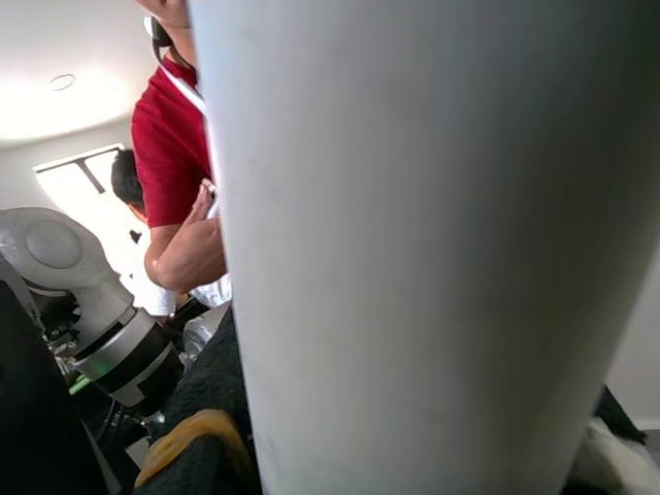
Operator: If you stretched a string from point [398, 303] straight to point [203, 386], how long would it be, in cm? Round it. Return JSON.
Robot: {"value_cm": 4}
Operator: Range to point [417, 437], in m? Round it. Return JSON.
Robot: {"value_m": 0.06}
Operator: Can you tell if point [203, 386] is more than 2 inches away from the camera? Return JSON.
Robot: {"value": true}
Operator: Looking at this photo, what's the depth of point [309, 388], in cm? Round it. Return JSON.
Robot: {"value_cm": 6}
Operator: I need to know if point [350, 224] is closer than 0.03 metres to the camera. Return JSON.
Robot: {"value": false}
